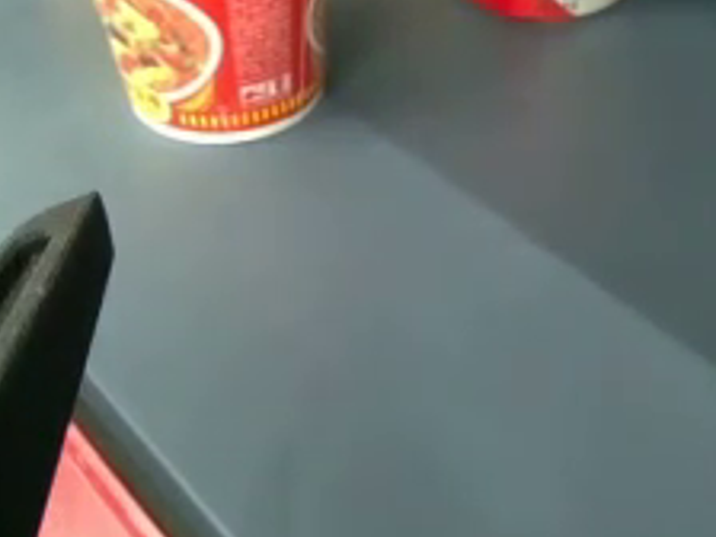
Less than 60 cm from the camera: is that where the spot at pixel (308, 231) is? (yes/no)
Yes.
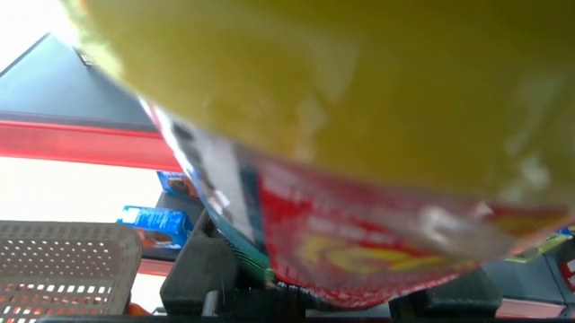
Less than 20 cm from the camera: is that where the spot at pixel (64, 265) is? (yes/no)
No.
